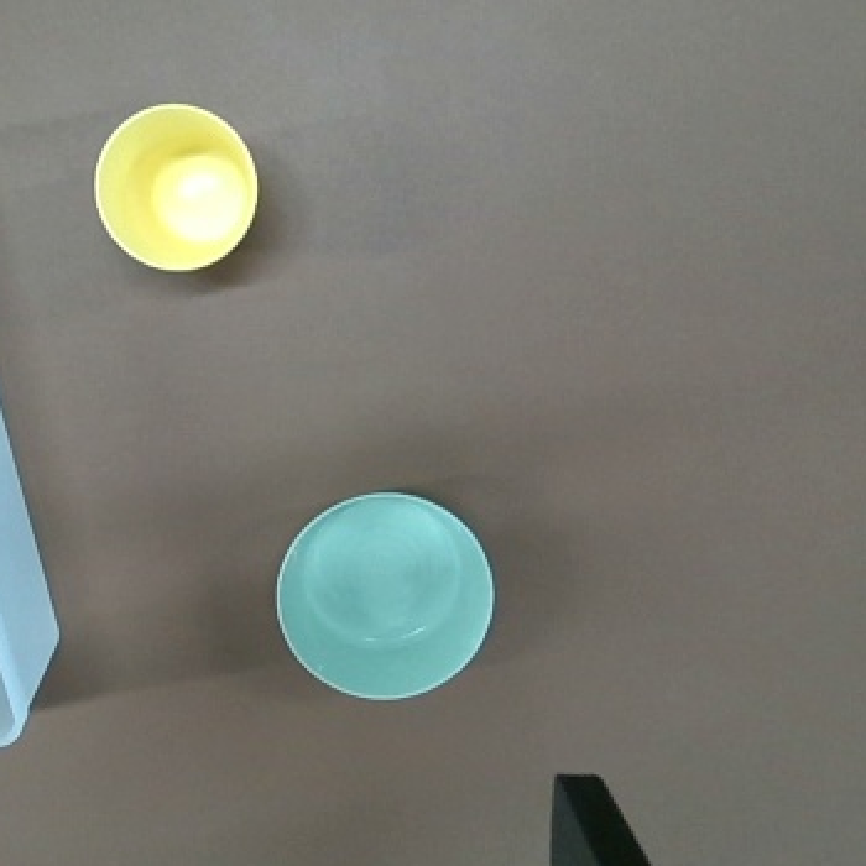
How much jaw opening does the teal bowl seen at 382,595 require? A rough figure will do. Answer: About 119 mm, judging by the image.
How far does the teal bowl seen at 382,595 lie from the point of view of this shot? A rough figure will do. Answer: Roughly 578 mm.
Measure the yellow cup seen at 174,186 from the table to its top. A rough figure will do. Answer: I'd say 50 mm.
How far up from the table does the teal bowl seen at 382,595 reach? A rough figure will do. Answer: It stands 31 mm high.
